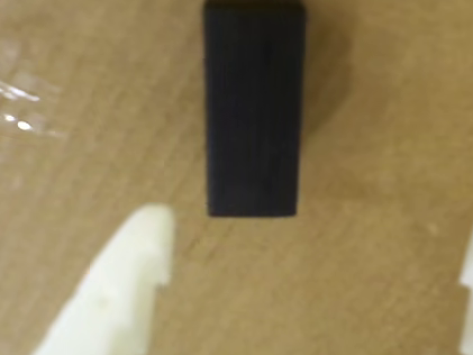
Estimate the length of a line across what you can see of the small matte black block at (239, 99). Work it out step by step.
Physical size ≈ 1.7 cm
Opposite edges: (206, 99), (301, 99)
Size in the image = 301 - 206 = 95 px
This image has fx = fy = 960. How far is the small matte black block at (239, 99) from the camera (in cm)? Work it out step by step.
Distance = focal length * physical size / size in the image = 960 * 1.7 / 95 = 17.2 cm
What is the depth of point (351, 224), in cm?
20.6
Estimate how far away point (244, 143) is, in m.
0.17
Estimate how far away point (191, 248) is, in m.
0.20
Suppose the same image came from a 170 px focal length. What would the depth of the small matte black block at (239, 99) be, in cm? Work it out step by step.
Distance = focal length * physical size / size in the image = 170 * 1.7 / 95 = 3.0 cm
